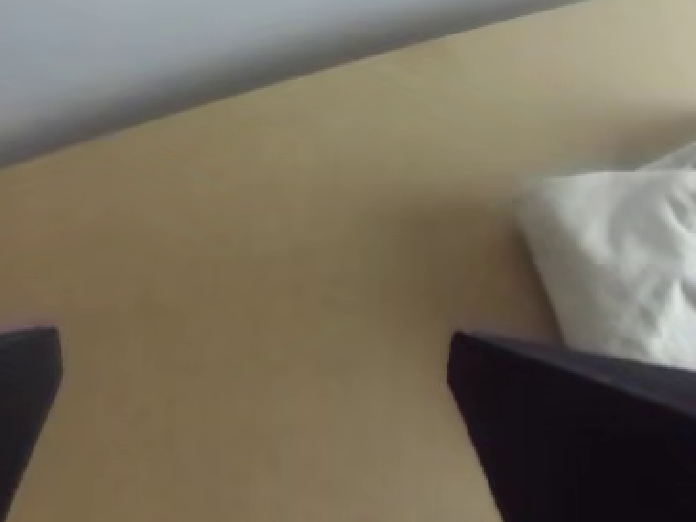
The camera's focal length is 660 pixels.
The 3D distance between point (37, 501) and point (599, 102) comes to 0.461 metres.
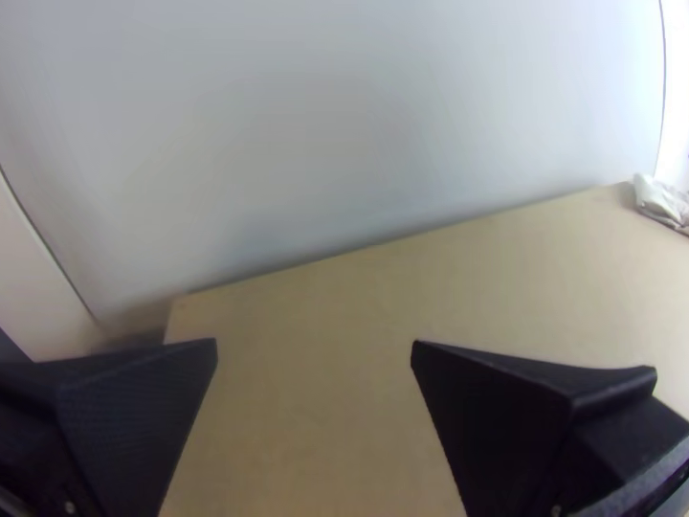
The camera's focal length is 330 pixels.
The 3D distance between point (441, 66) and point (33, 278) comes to 1.112 metres.
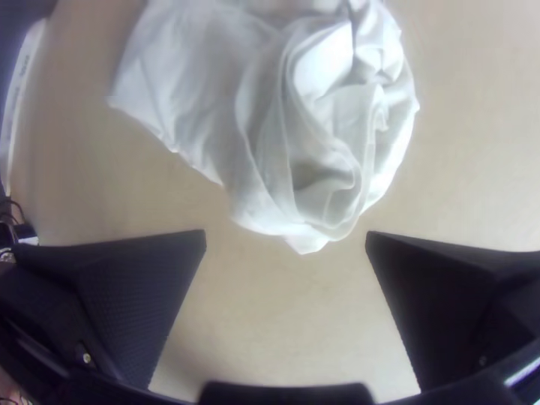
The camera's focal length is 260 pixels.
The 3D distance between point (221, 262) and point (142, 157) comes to 0.139 metres.
